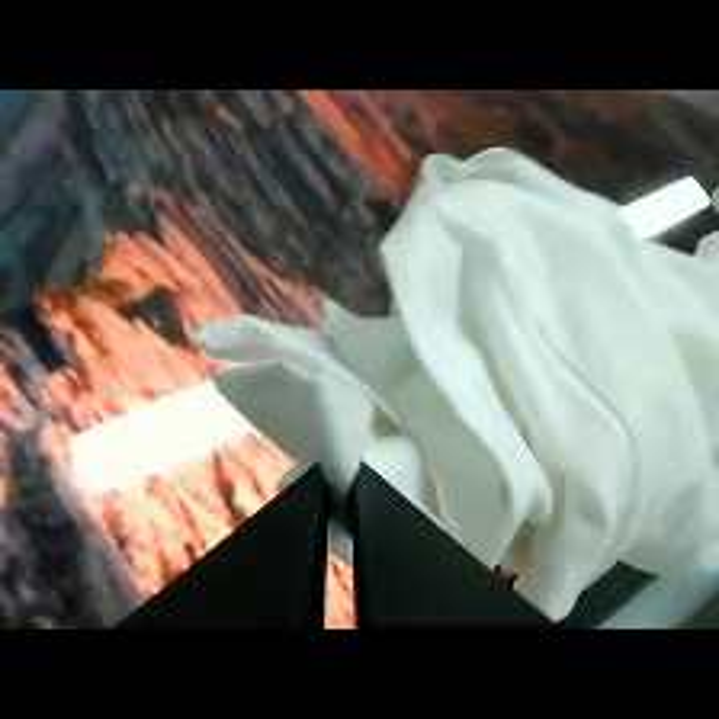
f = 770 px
**Question:** Distance between the point at (146, 322) and the point at (24, 190) please
Use cm. Number only.
**Answer:** 13.6

**Question:** Between the point at (537, 136) and the point at (146, 322), which is nearer the lens?
**Answer:** point at (146, 322)

**Question:** farther from camera: the point at (274, 248) than the point at (75, 511)? Yes or no?
**Answer:** Yes.

**Question:** the depth at the point at (49, 495) (cm)? Number only.
**Answer:** 50.3

**Question:** For this image, determine the depth of the point at (52, 357). Use cm. Number only.
**Answer:** 53.7

**Question:** Need depth of the point at (24, 190) from the camera. Use cm. Number only.
**Answer:** 57.6

**Question:** From the point at (49, 495), how far is the point at (52, 357) (cm)? Number only.
**Answer:** 9.8

